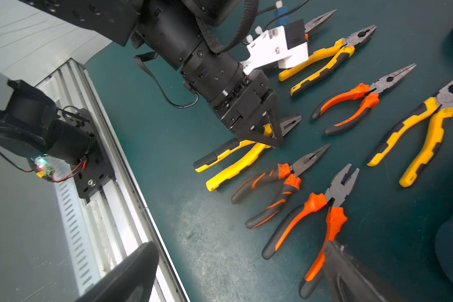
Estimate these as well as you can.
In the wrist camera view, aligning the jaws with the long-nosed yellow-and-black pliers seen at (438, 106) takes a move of 0.272 metres to the right and 0.034 metres up.
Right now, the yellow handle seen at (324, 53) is 0.342 metres from the gripper tips.
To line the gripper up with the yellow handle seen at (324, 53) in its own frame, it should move 0.149 metres to the right and 0.097 metres up.
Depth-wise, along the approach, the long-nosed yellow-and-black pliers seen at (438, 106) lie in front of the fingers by 0.184 metres.
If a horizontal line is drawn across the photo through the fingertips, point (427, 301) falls below it.
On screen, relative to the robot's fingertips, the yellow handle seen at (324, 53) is higher.
